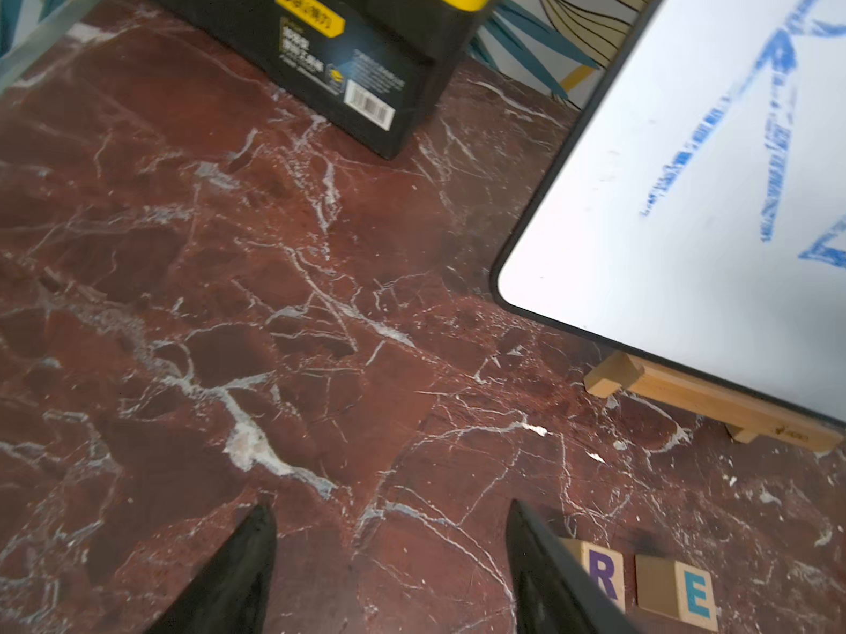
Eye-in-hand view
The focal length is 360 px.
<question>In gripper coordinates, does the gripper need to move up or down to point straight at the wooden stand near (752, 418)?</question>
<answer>down</answer>
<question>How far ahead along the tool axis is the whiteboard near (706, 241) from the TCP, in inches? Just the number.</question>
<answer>5.5</answer>
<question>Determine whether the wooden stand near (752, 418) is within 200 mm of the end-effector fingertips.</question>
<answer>No</answer>
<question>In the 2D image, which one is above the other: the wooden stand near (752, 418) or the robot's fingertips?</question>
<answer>The wooden stand near (752, 418)</answer>
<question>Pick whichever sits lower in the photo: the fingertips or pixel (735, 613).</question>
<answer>Pixel (735, 613)</answer>
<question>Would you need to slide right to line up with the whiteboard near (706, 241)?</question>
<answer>Yes</answer>
